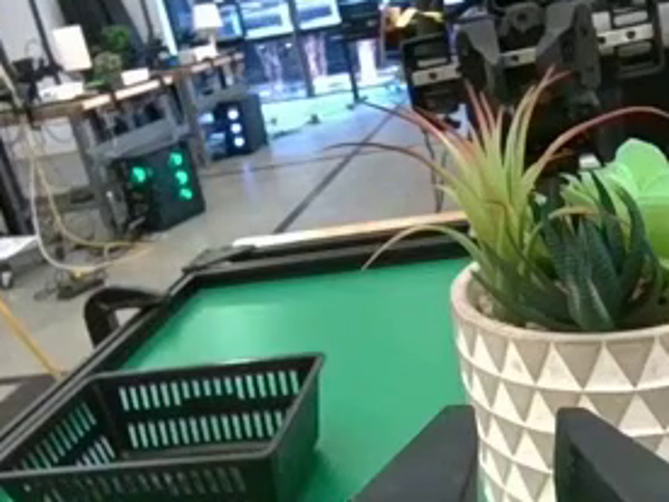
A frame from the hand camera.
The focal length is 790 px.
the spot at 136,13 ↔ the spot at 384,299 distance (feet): 17
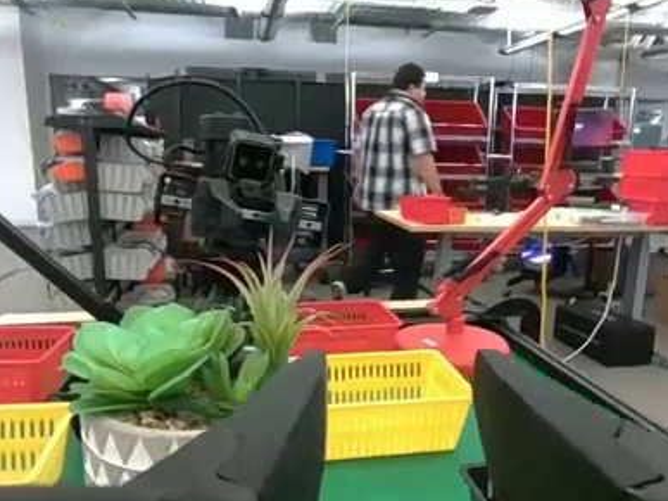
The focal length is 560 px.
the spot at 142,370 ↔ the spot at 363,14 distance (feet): 17
